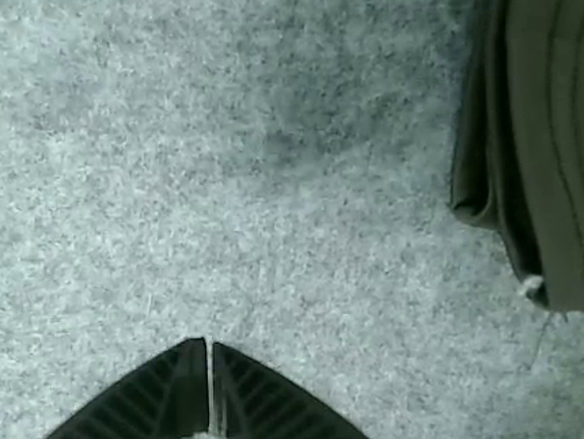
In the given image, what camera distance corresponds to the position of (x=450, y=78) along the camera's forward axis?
166 millimetres

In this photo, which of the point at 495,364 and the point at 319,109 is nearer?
the point at 319,109

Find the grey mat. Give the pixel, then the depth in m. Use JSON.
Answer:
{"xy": [14, 128], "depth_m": 0.161}

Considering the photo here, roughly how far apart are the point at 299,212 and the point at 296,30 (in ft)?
0.159

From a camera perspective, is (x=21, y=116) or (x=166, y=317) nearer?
(x=21, y=116)

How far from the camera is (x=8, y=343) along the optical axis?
0.181 meters

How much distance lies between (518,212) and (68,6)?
0.429ft

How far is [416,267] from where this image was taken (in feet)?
0.596

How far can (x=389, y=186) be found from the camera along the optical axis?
0.174m

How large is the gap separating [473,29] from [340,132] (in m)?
0.041

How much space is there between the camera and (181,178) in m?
0.169

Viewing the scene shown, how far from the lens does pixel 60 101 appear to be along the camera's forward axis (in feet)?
0.525

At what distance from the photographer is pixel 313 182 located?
0.172 metres

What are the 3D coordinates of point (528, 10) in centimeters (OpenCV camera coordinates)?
(5.8, -5.1, 16.0)

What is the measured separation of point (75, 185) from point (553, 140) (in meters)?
0.129

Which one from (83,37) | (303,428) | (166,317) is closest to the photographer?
(303,428)

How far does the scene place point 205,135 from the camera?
165 mm

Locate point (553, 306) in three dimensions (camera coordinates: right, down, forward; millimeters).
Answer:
(75, 25, 182)
